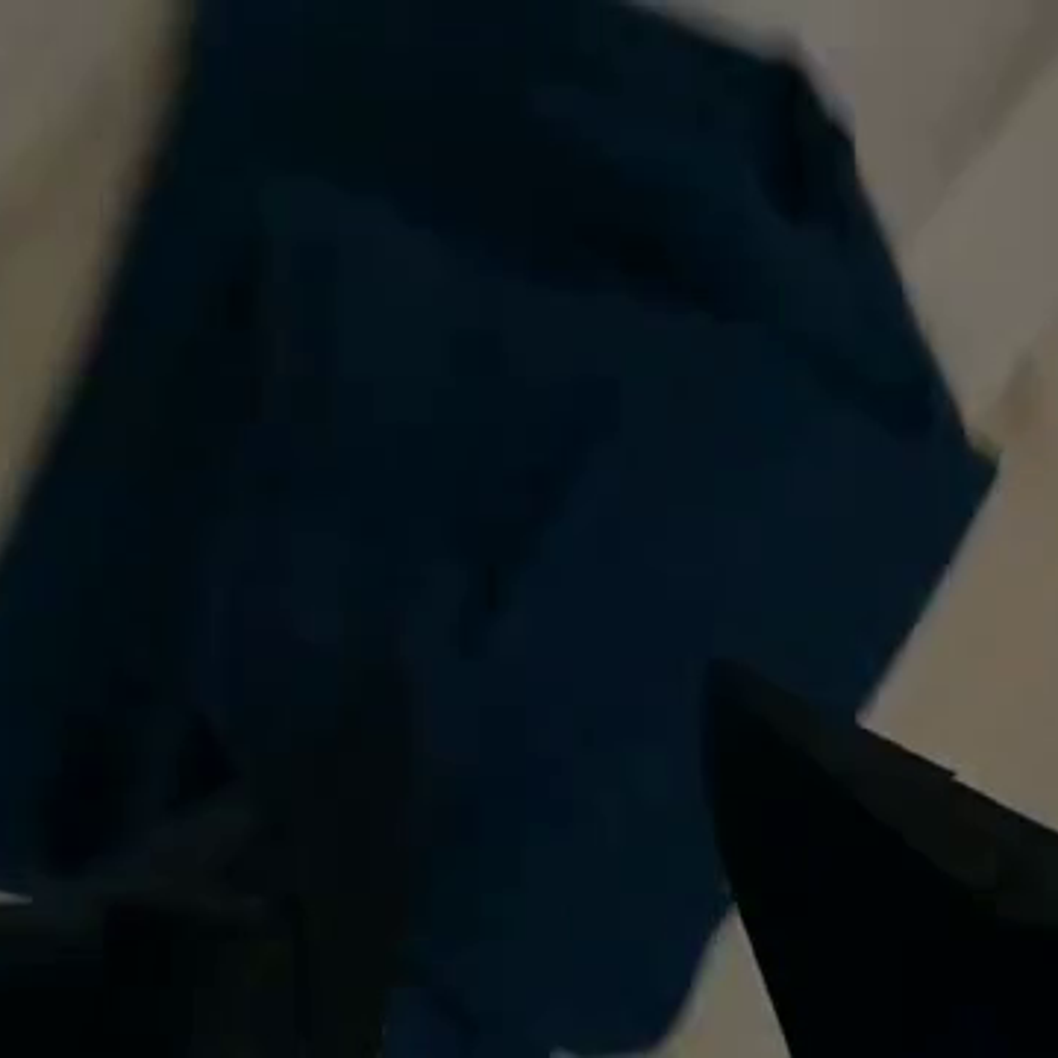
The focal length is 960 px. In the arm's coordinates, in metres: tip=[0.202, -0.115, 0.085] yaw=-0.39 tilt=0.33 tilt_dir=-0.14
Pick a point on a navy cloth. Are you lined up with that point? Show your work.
Navy cloth: pixel (480, 412)
Going straight down, the gripper lands at: (396, 519)
Offset right in the picture ~ 0.017 m
Offset up in the picture ~ 0.021 m
Picture right, in the arm's axes = (cos(yaw), sin(yaw)) = (cos(-0.39), sin(-0.39)) = (0.925, -0.380)
Picture up, in the arm's axes = (-sin(yaw), cos(yaw)) = (0.380, 0.925)
Move = offset right * picture right + offset up * picture up = 0.017 * (0.925, -0.380) + 0.021 * (0.380, 0.925) = (0.024, 0.013) m
Goal = tip + move = (0.202, -0.115) + (0.024, 0.013) = (0.226, -0.102) m
Distance to move = sqrt(0.024**2 + 0.013**2) = 0.027 m
Lined up (within 0.02 m)? 0.027 >= 0.02, so no
